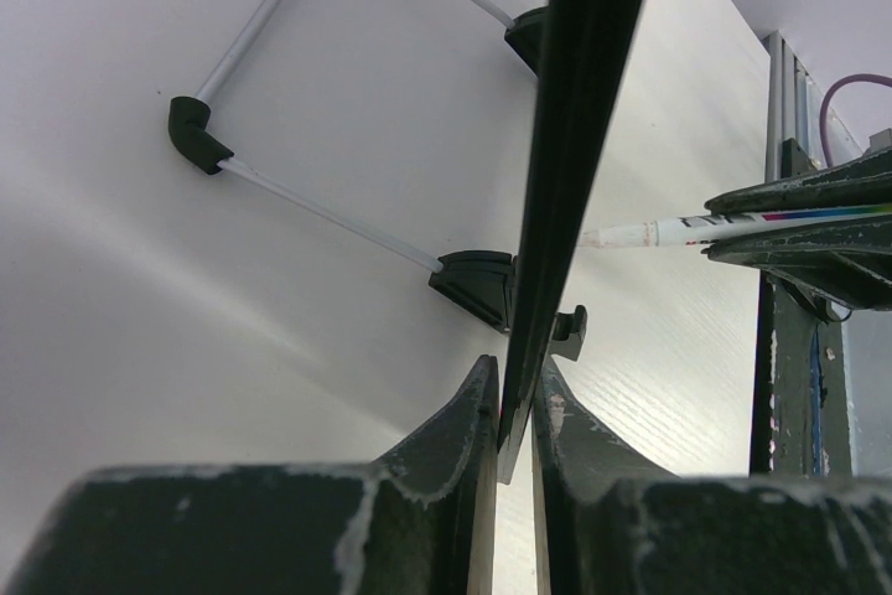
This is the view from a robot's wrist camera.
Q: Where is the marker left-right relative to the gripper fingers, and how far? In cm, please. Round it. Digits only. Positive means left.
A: -6
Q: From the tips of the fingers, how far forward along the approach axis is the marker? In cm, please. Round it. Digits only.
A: 6
